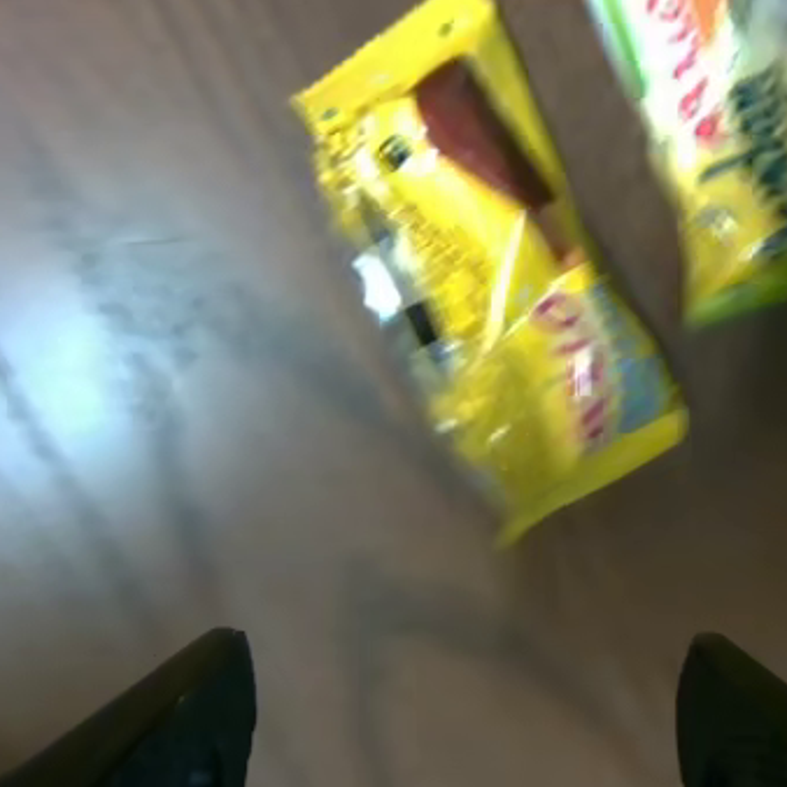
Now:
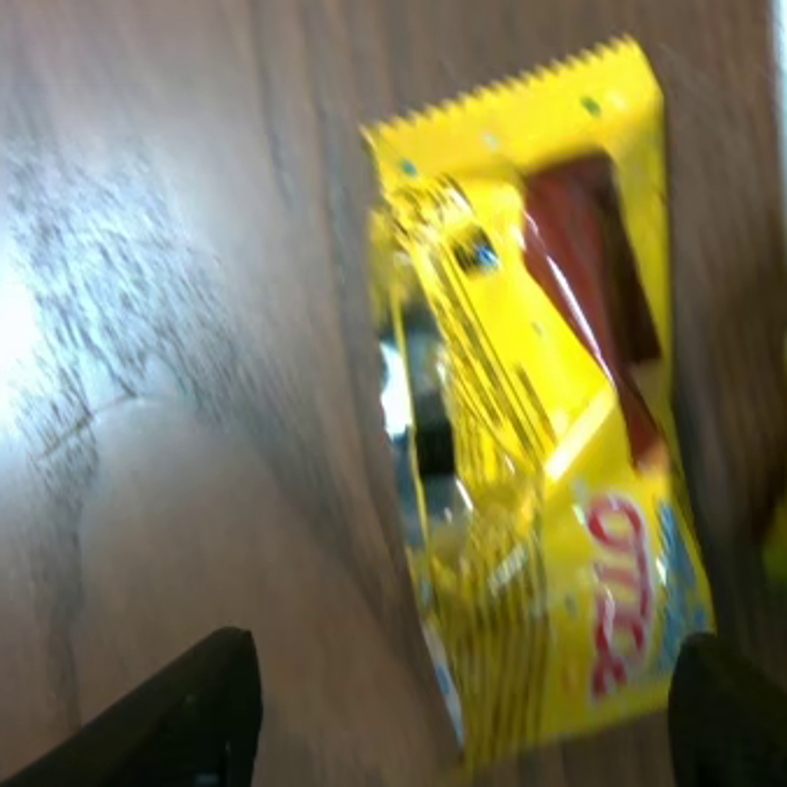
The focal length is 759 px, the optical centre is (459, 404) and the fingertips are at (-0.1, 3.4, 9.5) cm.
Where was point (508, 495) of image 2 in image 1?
[479, 326]
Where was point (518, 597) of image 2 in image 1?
[509, 393]
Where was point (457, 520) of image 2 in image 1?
[455, 364]
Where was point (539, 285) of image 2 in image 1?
[447, 163]
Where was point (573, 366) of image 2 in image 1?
[491, 210]
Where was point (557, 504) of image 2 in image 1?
[513, 315]
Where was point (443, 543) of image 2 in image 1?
[448, 386]
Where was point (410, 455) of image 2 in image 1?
[408, 331]
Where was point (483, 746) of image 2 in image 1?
[522, 510]
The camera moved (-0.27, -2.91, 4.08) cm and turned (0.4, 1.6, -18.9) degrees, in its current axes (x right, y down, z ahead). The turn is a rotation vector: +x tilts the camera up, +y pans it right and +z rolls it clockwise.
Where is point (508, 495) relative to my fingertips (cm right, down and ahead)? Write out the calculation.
Same point in image 1: (479, 326)
Lens distortion: small
Without the rotation = (479, 326) rotated by (-0.4, -1.6, 18.9) degrees = (481, 339)
Disparity in y = 339 - 495 = -156 px
Pixels from centre = 339 - 404 = -65 px
Depth = (focal length * move down - pixels from centre * move ahead) / disparity = (759 * (-2.91) - (-65) * 4.08) / (-156) = (-2208.69 - (-265.2)) / (-156) = -1943.49 / (-156) = 12.5 cm
Right of the camera = (x - centre x) * depth / focal length = (508 - 459) * 12.5 / 759 = 0.8 cm
Down from the camera = (y - centre y) * depth / focal length = (495 - 404) * 12.5 / 759 = 1.5 cm
Offset = (right, down, depth) - fingertips = (0.8, 1.5, 12.5) - (-0.1, 3.4, 9.5) = (0.9, -1.9, 3.0) cm
Would closing now pinch that exact spot? no
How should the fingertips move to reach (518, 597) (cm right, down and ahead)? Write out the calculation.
Same point in image 1: (509, 393)
Lens distortion: small
Without the rotation = (509, 393) rotated by (-0.4, -1.6, 18.9) degrees = (488, 412)
Disparity in y = 412 - 597 = -185 px
Pixels from centre = 412 - 404 = 8 px
Depth = (focal length * move down - pixels from centre * move ahead) / disparity = (759 * (-2.91) - 8 * 4.08) / (-185) = (-2208.69 - 32.64) / (-185) = -2241.33 / (-185) = 12.1 cm
Right of the camera = (x - centre x) * depth / focal length = (518 - 459) * 12.1 / 759 = 0.9 cm
Down from the camera = (y - centre y) * depth / focal length = (597 - 404) * 12.1 / 759 = 3.1 cm
Offset = (right, down, depth) - fingertips = (0.9, 3.1, 12.1) - (-0.1, 3.4, 9.5) = (1.0, -0.3, 2.6) cm
Would closing now pinch that exact spot? no
